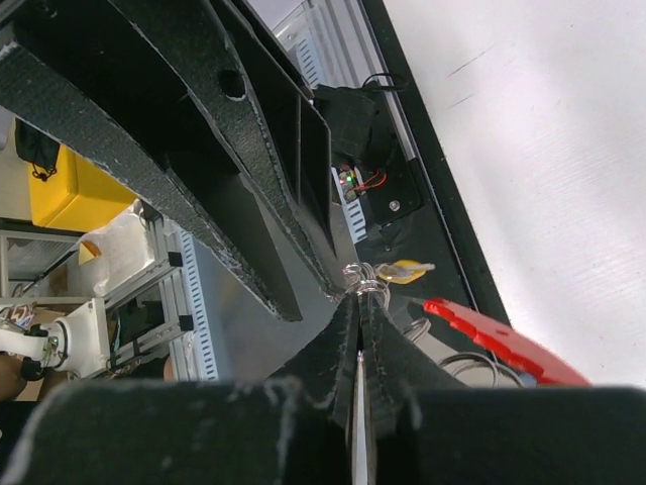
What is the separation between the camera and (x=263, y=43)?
173mm

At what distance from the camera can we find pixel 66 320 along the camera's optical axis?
0.936 m

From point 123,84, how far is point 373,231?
456 mm

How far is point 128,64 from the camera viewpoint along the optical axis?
14.1 cm

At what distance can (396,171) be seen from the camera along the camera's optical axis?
1.855 feet

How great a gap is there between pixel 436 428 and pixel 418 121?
0.566 meters

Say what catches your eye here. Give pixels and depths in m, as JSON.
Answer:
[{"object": "yellow box", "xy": [78, 192], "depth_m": 2.196}]

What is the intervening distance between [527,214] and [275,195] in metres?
0.389

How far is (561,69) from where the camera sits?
45.0cm

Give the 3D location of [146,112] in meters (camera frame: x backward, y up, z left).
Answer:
(-0.151, 0.043, 0.058)

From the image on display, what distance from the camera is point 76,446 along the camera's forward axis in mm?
32

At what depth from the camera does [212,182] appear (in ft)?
0.555

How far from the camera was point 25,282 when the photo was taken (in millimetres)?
2959

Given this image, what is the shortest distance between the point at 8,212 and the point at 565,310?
8.796ft

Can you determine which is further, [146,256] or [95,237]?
[95,237]

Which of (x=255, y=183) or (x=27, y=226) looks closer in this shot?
(x=255, y=183)

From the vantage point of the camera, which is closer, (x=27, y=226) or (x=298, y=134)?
(x=298, y=134)

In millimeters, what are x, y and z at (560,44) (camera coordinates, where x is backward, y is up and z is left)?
(-453, 217, -261)
